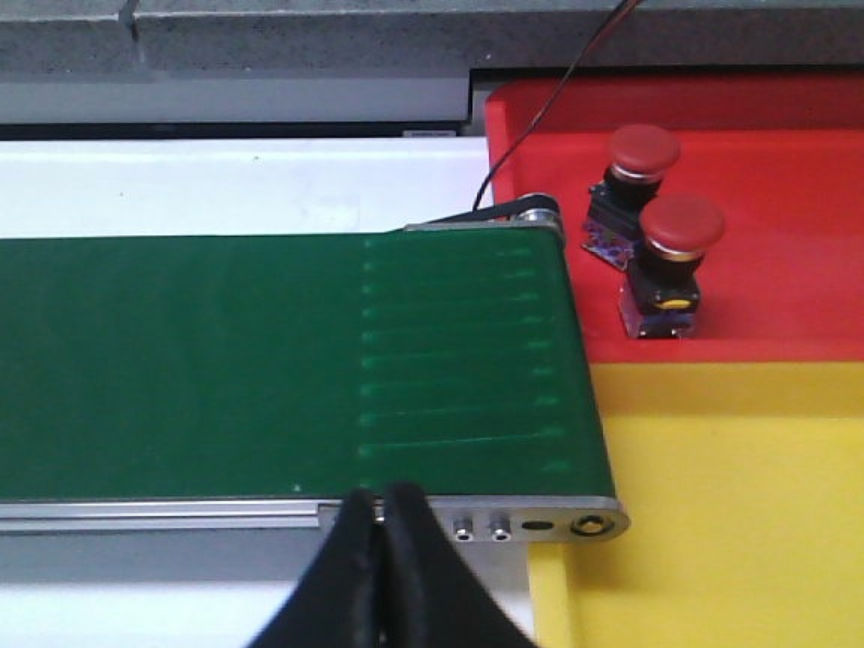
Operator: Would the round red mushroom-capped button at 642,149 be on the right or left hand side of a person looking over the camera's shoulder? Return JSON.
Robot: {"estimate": "right"}
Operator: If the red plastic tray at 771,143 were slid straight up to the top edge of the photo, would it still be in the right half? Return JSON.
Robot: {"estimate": "yes"}
